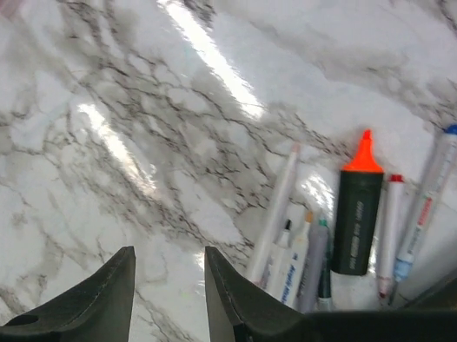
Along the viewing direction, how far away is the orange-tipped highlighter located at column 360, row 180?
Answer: 22.3 cm
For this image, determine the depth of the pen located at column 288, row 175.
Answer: 24.0 cm
